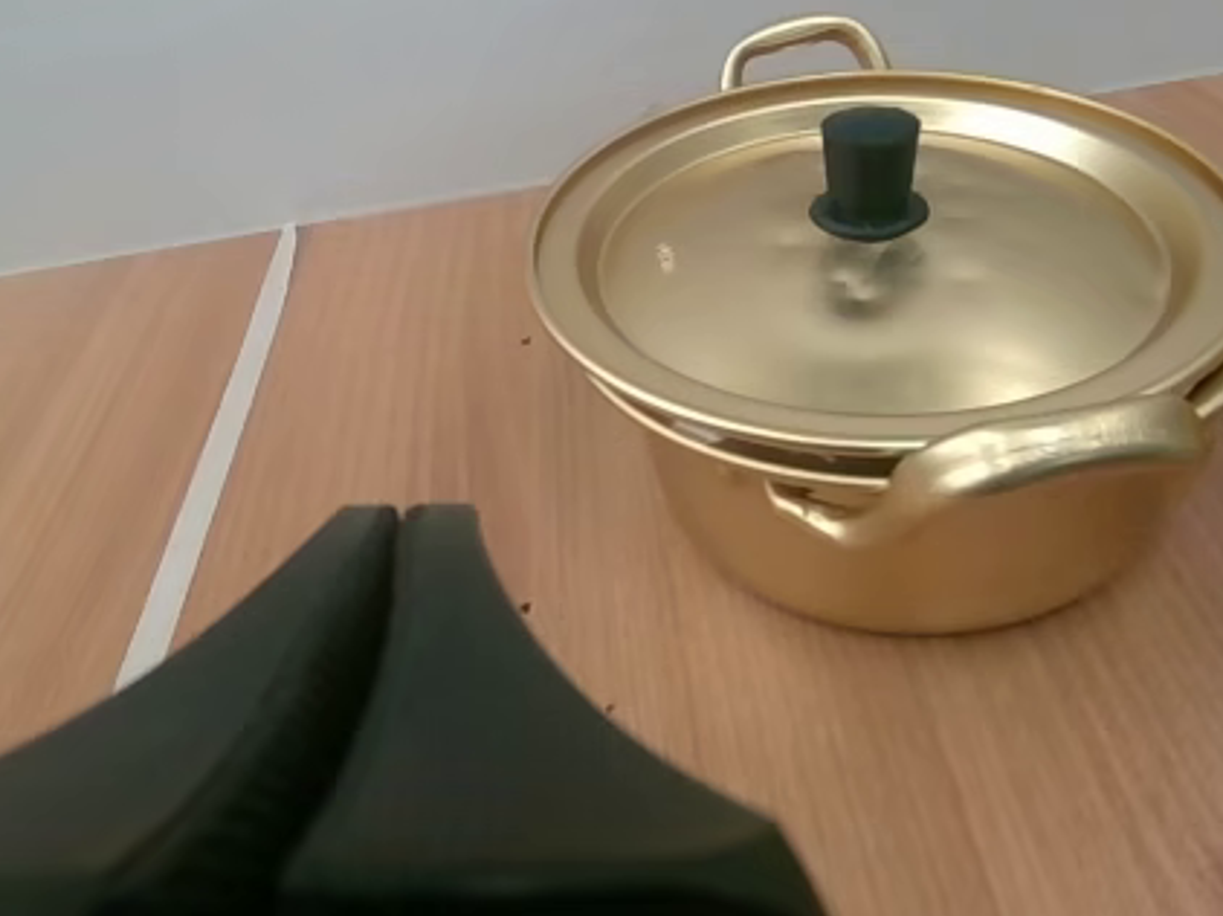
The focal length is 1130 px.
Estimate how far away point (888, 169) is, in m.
0.256
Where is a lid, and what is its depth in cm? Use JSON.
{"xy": [783, 271], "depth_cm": 26.5}
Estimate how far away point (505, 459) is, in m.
0.346
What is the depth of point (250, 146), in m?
0.483
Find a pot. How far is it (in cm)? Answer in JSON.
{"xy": [923, 392], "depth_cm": 22.7}
